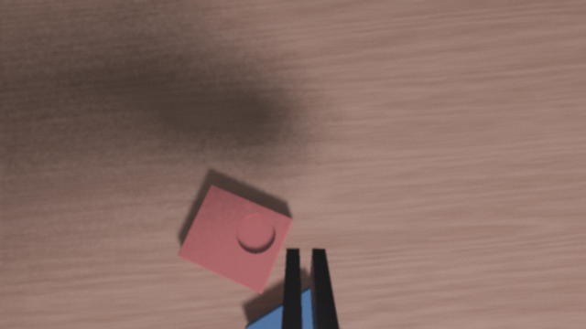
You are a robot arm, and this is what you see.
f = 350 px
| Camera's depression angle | 77 degrees |
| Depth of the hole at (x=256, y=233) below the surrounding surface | 0.4 centimetres |
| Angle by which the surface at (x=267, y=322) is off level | 1 degree |
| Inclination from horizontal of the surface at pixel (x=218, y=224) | 0 degrees |
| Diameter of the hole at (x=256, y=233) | 2.6 centimetres |
